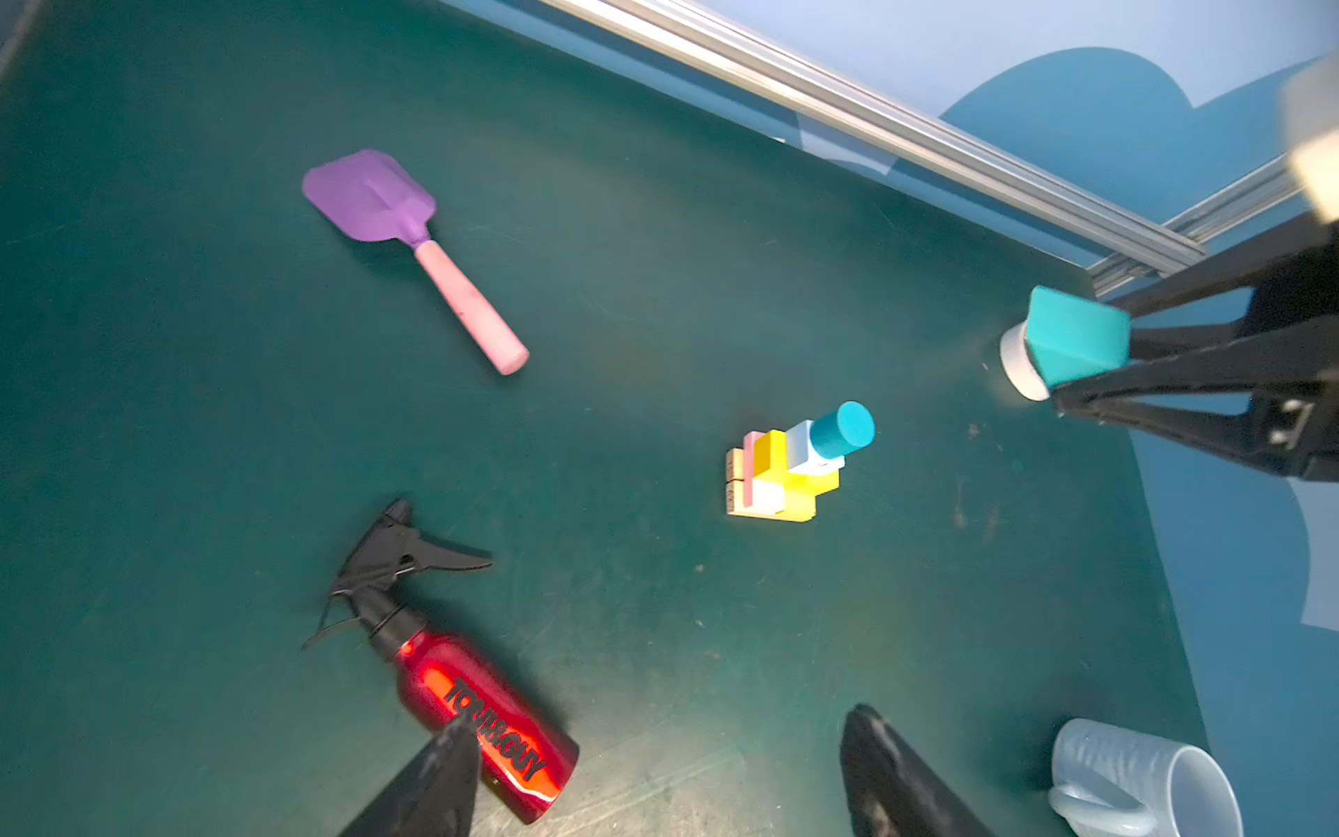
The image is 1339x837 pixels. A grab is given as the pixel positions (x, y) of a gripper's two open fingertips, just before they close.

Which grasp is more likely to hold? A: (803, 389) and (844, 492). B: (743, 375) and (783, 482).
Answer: A

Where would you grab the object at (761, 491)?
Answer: [[796, 416], [850, 467]]

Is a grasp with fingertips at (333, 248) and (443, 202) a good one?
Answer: Yes

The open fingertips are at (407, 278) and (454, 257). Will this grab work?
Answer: Yes

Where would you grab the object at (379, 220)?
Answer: [[400, 290], [470, 257]]

